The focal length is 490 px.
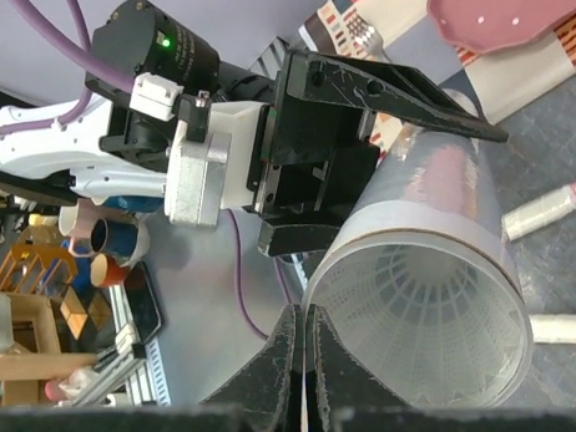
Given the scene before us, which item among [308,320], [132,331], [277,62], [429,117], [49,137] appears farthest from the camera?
[132,331]

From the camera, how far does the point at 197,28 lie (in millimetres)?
758

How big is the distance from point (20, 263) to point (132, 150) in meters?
2.92

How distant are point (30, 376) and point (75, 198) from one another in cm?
224.1

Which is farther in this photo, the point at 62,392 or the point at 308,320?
the point at 62,392

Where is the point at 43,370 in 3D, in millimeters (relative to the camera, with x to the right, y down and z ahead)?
(-1220, 772, 2430)

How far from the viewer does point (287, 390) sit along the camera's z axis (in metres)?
0.08

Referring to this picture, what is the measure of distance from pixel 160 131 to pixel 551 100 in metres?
0.38

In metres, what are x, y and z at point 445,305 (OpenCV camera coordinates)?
(0.057, 0.032, 0.171)

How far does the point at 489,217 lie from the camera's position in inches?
5.92

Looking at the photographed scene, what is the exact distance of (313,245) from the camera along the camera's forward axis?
0.29 meters

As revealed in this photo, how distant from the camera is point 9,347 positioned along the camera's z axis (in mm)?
2362

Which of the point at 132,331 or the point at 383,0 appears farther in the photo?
the point at 132,331

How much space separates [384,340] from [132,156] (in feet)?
0.93

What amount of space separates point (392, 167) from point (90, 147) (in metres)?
0.30

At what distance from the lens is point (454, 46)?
567 mm

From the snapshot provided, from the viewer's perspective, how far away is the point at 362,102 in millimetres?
257

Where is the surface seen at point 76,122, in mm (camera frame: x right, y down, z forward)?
(-175, -77, 419)

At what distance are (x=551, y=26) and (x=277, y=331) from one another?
1.615 ft

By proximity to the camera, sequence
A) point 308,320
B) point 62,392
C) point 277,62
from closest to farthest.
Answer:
1. point 308,320
2. point 277,62
3. point 62,392

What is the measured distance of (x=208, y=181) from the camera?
0.23 metres

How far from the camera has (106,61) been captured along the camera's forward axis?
0.30 meters

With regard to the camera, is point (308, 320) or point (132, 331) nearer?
point (308, 320)
